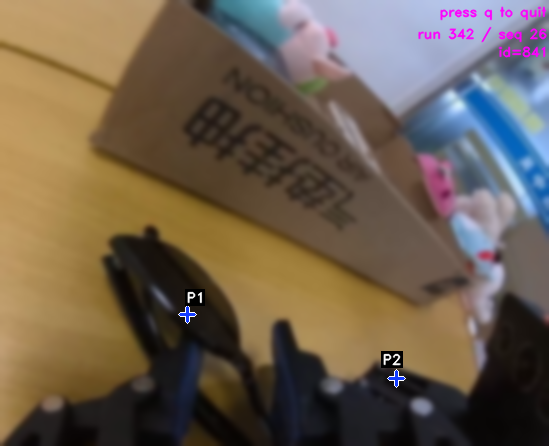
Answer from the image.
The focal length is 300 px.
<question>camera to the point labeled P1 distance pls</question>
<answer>10.2cm</answer>
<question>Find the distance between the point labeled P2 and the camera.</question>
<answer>16.3cm</answer>
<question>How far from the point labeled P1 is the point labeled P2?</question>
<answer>14.0cm</answer>
